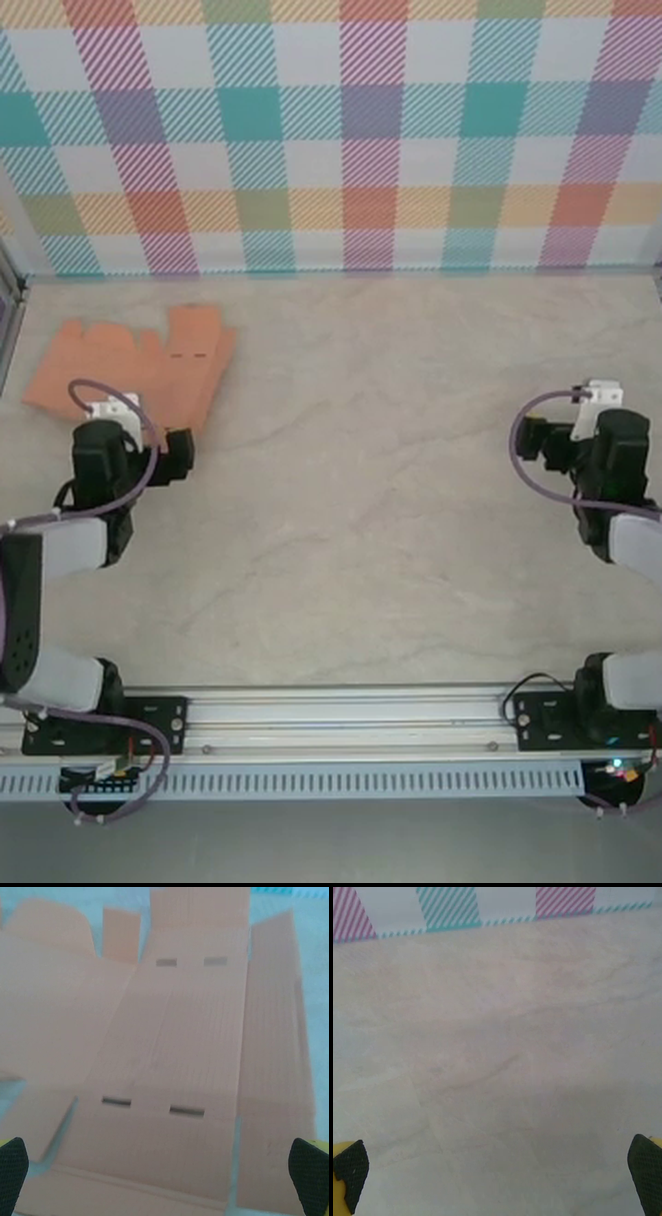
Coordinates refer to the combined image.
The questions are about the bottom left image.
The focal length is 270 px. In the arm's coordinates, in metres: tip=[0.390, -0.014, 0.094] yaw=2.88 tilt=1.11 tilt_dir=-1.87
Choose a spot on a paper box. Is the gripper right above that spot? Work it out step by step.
Paper box: pixel (174, 1045)
Where the gripper would land: (148, 1193)
Gap right in the picture ≈ 0.019 m
Gap up in the picture ≈ 0.103 m
Picture right, in the arm's axes = (cos(yaw), sin(yaw)) = (cos(2.88), sin(2.88)) = (-0.966, 0.259)
Picture up, in the arm's axes = (-sin(yaw), cos(yaw)) = (-0.259, -0.966)
Move = gap right × picture right + gap up × picture up = 0.019 × (-0.966, 0.259) + 0.103 × (-0.259, -0.966) = (-0.045, -0.095) m
New position = tip + move = (0.390, -0.014) + (-0.045, -0.095) = (0.345, -0.109) m
Distance to move = √((-0.045)² + (-0.095)²) = 0.105 m
Lined up (within 0.02 m)? 0.105 ≥ 0.02, so no
